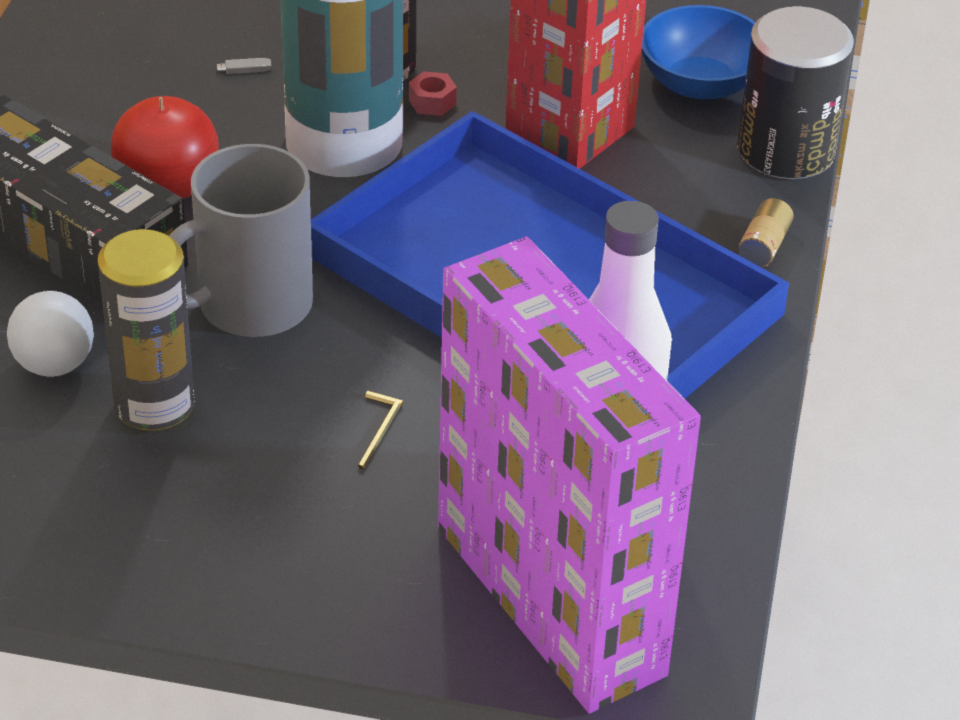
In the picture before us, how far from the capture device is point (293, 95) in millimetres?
1708

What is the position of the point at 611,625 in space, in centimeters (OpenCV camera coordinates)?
(7.5, 15.1, 132.8)

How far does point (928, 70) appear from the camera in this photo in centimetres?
345.0

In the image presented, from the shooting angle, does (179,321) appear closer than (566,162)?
Yes

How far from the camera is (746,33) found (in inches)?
72.48

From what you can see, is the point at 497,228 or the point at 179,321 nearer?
the point at 179,321

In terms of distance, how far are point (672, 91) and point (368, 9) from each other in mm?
296

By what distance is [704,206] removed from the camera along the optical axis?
5.655 feet

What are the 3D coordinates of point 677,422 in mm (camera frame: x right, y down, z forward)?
(105, 33, 1244)

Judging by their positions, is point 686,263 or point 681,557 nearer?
point 681,557

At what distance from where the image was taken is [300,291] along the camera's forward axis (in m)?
1.602

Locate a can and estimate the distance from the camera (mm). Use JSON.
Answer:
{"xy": [147, 329], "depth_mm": 1472}

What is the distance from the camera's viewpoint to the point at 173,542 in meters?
1.465

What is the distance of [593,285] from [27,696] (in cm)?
114.7

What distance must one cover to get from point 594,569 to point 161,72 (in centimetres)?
70.4

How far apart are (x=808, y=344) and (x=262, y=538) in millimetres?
411

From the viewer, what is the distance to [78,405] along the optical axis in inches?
61.14

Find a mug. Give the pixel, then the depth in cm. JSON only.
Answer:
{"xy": [254, 249], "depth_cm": 155.4}

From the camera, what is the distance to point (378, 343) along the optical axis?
160.5 centimetres
